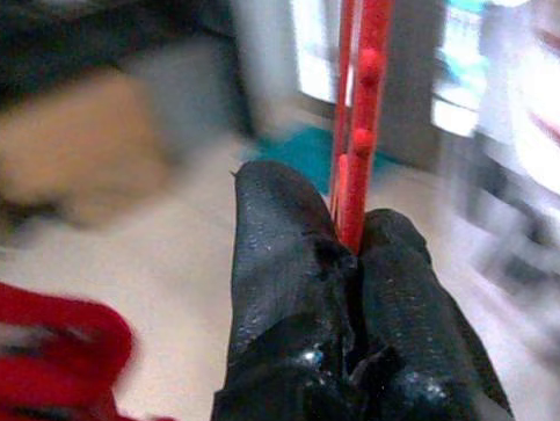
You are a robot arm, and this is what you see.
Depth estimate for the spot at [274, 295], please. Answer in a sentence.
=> The distance between the lens and the spot at [274, 295] is 2.6 inches.
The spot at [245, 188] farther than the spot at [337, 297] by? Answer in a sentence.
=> From the camera, the spot at [245, 188] is more distant than the spot at [337, 297] by 1.0 inches.
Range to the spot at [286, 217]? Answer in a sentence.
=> The image puts the spot at [286, 217] at a depth of 3.1 inches.
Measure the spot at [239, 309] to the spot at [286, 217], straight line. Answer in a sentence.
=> From the spot at [239, 309] to the spot at [286, 217] it is 0.7 inches.
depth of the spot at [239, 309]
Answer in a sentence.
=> The spot at [239, 309] appears at a camera distance of 2.7 inches.
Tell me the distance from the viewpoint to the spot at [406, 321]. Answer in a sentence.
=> Relative to the camera, the spot at [406, 321] sits at a depth of 2.4 inches.
